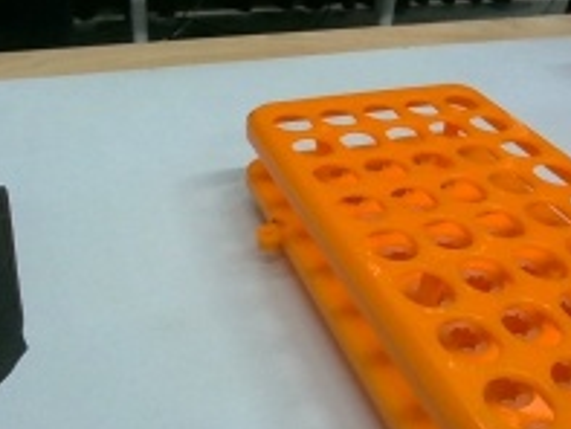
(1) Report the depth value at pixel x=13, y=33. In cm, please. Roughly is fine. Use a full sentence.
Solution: Looking through the camera, pixel x=13, y=33 is about 174 cm away.
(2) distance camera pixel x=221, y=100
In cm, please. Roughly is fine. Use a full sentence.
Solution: The depth of pixel x=221, y=100 is 40 cm.
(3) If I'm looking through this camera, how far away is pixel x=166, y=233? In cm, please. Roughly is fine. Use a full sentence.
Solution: Relative to the camera, pixel x=166, y=233 sits at a depth of 29 cm.
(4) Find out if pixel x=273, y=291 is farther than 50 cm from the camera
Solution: no
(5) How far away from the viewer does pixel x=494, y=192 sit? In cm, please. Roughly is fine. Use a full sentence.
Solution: Seen from the camera, pixel x=494, y=192 lies at a depth of 25 cm.
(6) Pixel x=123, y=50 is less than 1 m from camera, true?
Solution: yes
